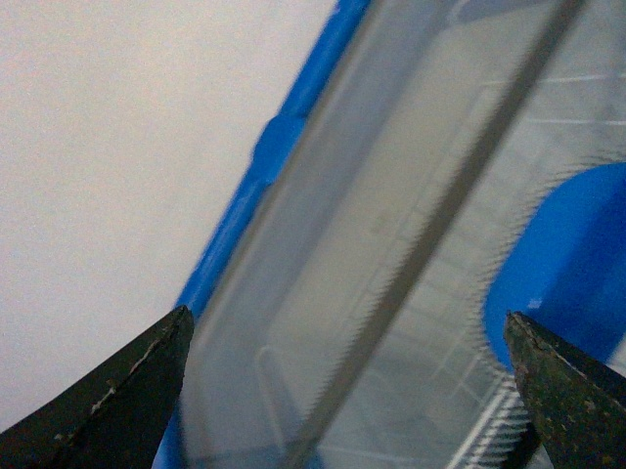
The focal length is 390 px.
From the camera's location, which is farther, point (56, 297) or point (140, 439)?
point (56, 297)

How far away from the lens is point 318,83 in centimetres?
40.4

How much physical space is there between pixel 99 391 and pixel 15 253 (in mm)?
441

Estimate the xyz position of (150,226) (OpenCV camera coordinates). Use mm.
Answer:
(-183, -16, 439)

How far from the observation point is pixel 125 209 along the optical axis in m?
0.427

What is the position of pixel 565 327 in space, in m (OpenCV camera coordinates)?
(0.064, 0.022, 0.098)

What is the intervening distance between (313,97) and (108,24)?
0.698 ft

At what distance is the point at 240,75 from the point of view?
0.427 meters

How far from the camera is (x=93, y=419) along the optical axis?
6.2 cm

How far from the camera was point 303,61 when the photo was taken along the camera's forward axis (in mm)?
443

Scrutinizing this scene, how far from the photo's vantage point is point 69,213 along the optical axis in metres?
0.414

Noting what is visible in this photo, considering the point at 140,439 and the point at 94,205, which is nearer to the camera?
the point at 140,439

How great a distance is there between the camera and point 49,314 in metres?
0.433

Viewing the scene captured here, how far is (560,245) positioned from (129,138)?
418mm

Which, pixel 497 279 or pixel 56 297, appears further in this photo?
pixel 56 297

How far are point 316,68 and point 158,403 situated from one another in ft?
1.274

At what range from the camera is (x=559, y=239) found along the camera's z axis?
0.100m
